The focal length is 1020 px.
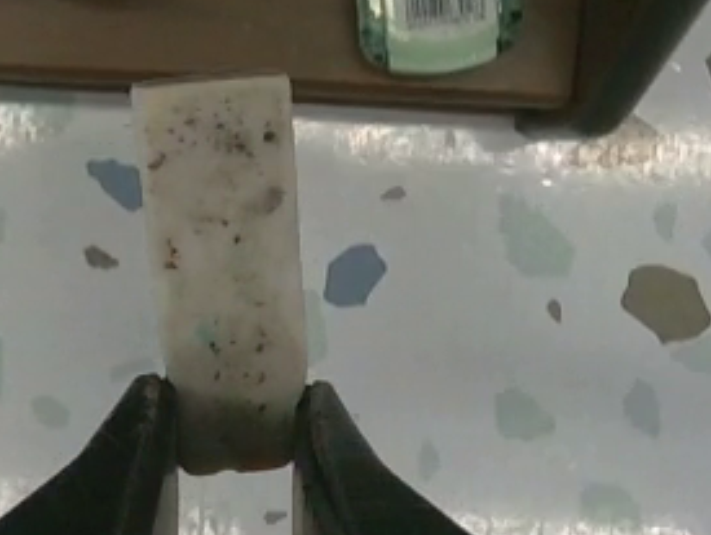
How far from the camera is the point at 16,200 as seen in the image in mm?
227

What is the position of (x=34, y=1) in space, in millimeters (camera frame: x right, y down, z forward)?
(-58, -48, 180)

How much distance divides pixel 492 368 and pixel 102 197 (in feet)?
0.319

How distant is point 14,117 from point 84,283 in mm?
41

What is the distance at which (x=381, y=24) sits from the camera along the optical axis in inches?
6.86

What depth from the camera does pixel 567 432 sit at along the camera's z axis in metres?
0.240

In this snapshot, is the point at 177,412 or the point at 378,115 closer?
the point at 177,412

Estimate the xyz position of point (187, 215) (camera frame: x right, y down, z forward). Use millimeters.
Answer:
(-21, -6, 125)

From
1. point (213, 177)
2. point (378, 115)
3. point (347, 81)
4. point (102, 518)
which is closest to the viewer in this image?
point (102, 518)

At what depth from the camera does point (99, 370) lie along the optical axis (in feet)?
0.757

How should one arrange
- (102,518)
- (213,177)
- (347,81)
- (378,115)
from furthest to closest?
(378,115) > (347,81) > (213,177) > (102,518)

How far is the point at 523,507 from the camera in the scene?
24.0cm

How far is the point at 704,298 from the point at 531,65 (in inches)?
3.24

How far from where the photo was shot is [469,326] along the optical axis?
0.775 ft

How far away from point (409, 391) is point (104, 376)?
0.231 feet

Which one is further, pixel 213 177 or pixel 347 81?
pixel 347 81

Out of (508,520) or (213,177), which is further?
(508,520)

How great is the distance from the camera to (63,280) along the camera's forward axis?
0.229 m

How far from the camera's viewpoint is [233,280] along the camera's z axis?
128 millimetres

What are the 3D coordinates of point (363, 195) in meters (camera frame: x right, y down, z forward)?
(0.001, -0.016, 0.232)

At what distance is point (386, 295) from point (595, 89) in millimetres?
75

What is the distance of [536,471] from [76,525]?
167 millimetres

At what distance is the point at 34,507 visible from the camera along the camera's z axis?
91mm
